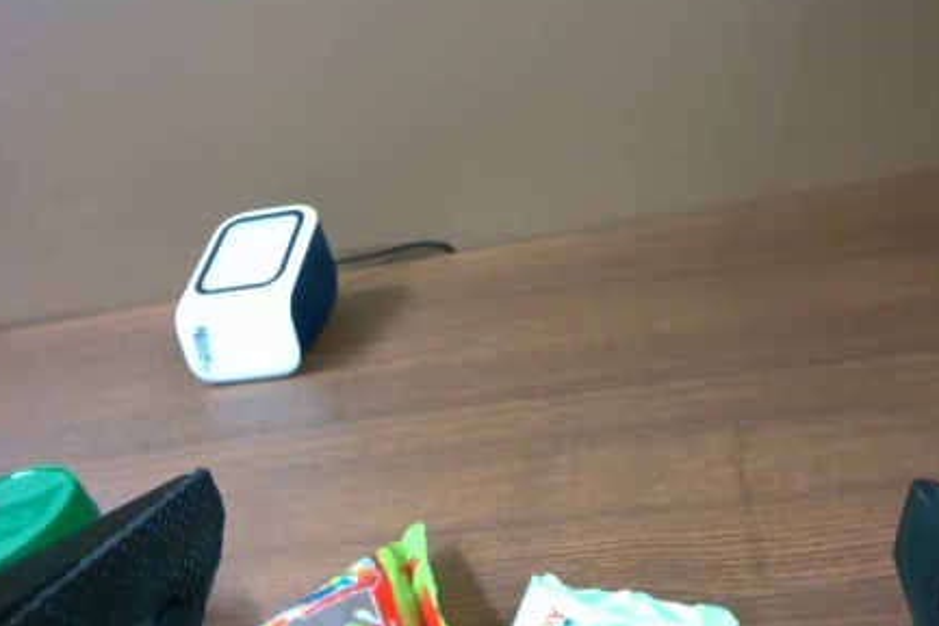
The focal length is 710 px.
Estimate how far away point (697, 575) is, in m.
0.294
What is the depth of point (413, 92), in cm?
58.4
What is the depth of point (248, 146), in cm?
60.7
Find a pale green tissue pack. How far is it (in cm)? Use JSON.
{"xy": [549, 609], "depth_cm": 25.8}
